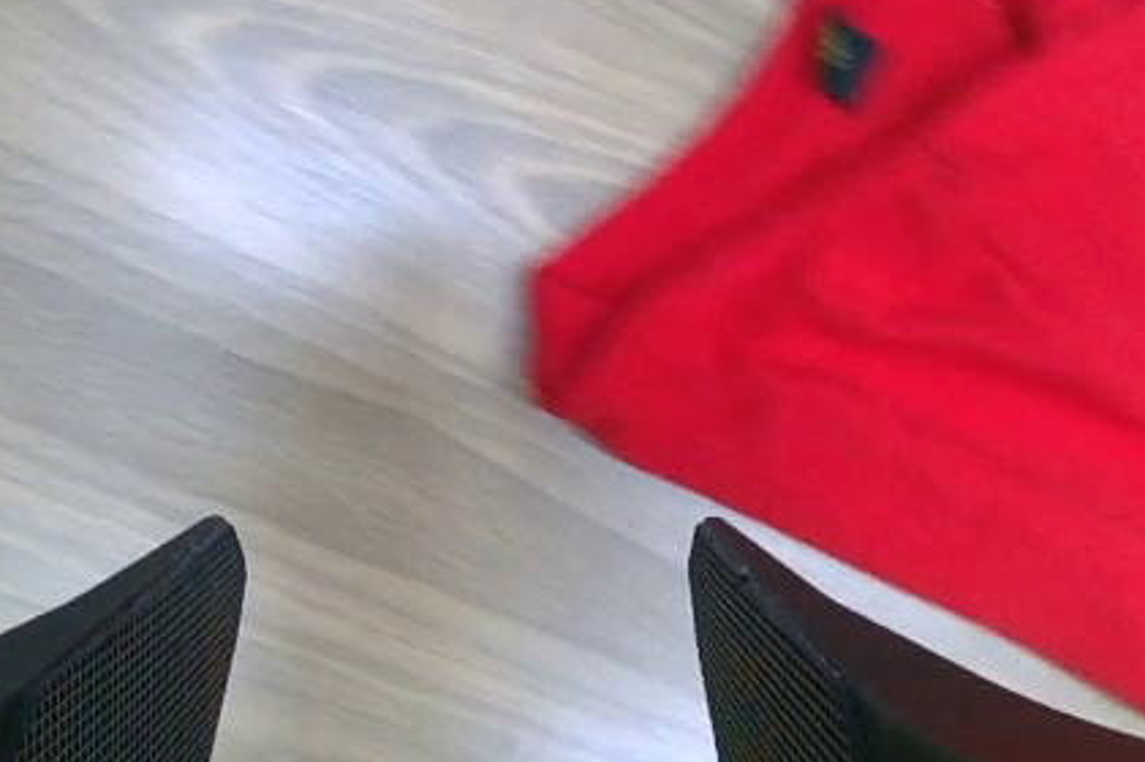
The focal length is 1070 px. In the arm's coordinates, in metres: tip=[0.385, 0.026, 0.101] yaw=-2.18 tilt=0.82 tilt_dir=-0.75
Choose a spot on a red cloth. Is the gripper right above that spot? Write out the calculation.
Red cloth: at (1007, 327)
Going straight down, the gripper lands at: (420, 470)
Error right in the image ~ 0.131 m
Error up in the image ~ 0.031 m
Image right, in the arm's axes = (cos(yaw), sin(yaw)) = (cos(-2.18), sin(-2.18)) = (-0.572, -0.820)
Image up, in the arm's axes = (-sin(yaw), cos(yaw)) = (0.820, -0.572)
Move = error right * image right + error up * image up = 0.131 * (-0.572, -0.820) + 0.031 * (0.820, -0.572) = (-0.050, -0.125) m
New position = tip + move = (0.385, 0.026) + (-0.050, -0.125) = (0.335, -0.099) m
Length of the move = sqrt((-0.050)**2 + (-0.125)**2) = 0.135 m
Lined up (within 0.02 m)? 0.135 >= 0.02, so no
